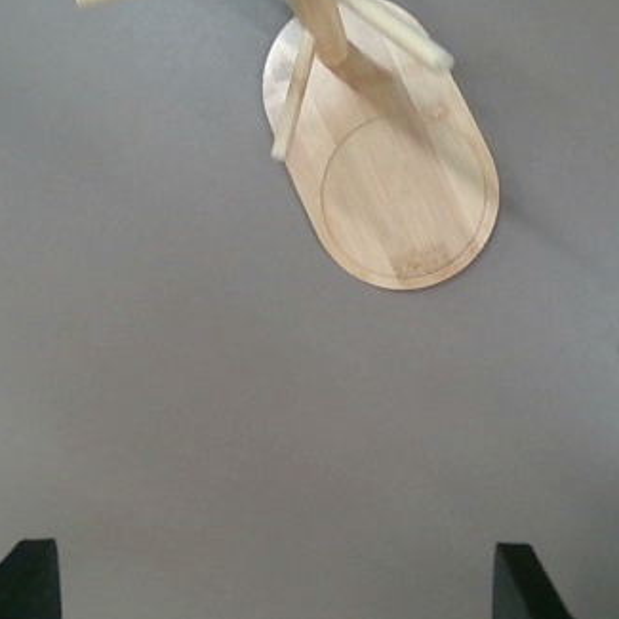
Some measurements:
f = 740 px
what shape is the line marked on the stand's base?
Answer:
a circle
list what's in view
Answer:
wooden stand with pegs, grey surface, two dark gripper fingertips
How far laterally do the gripper fingers have to travel to be aligned with the rack at pixel x=364, y=126?
Answer:
right 4.0 cm
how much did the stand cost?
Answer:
can't tell from the photo
